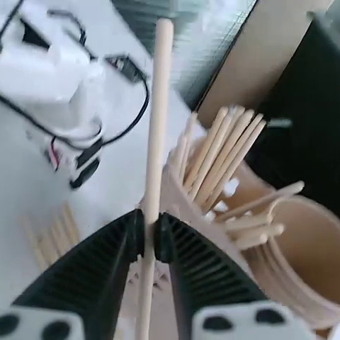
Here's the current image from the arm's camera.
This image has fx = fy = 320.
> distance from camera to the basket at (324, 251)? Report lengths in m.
0.233 metres
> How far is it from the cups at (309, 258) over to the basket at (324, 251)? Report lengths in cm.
1.2 centimetres
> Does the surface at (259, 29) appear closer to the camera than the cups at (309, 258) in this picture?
no
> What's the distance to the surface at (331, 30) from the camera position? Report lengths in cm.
57.6 centimetres
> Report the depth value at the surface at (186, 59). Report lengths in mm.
1178 millimetres
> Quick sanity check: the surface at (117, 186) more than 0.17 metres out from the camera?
yes
